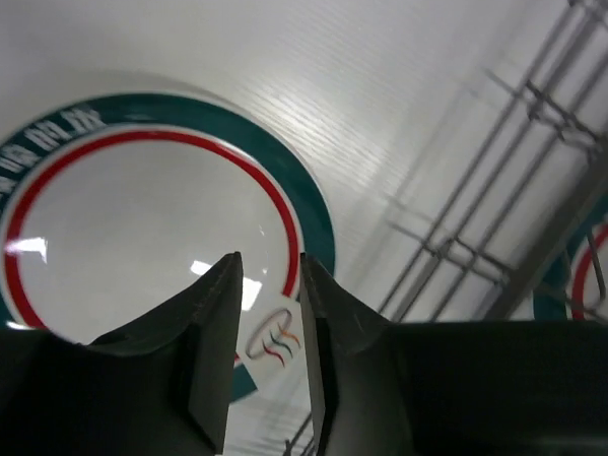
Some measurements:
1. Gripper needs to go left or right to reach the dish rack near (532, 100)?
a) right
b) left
a
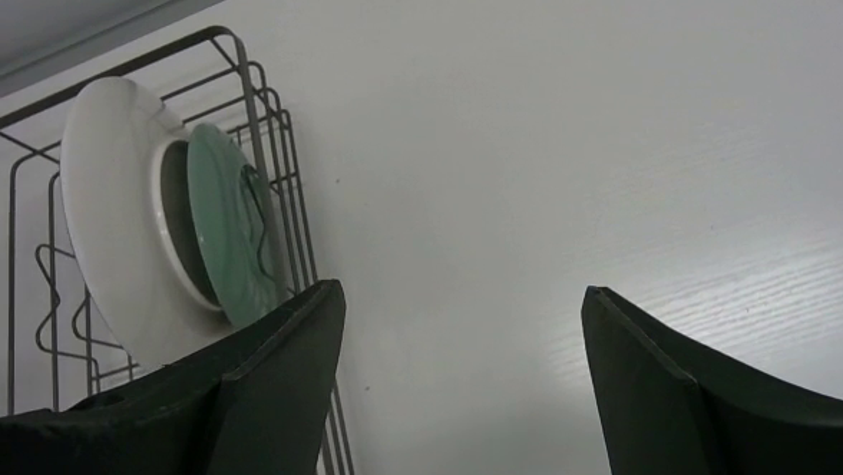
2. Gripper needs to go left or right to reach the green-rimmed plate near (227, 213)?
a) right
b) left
b
